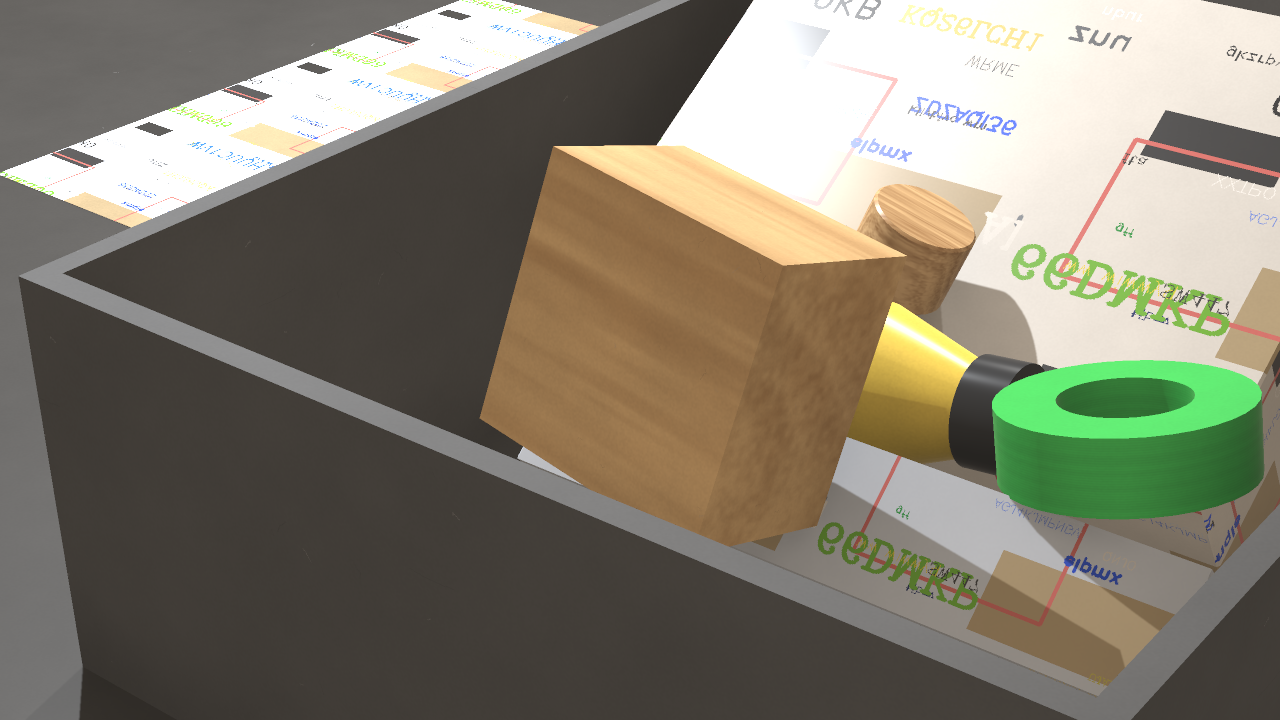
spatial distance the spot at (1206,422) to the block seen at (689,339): 5 inches
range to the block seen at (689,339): 18 inches
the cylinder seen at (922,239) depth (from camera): 23 inches
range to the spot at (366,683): 20 inches
